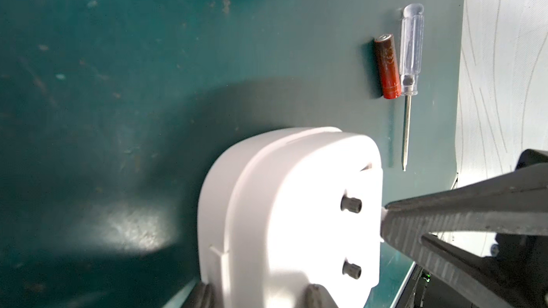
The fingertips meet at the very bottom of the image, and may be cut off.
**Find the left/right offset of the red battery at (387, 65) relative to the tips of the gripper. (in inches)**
Right by 3.8 inches

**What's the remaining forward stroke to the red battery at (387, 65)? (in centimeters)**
14.4 centimeters

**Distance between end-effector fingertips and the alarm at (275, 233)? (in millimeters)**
34 millimeters

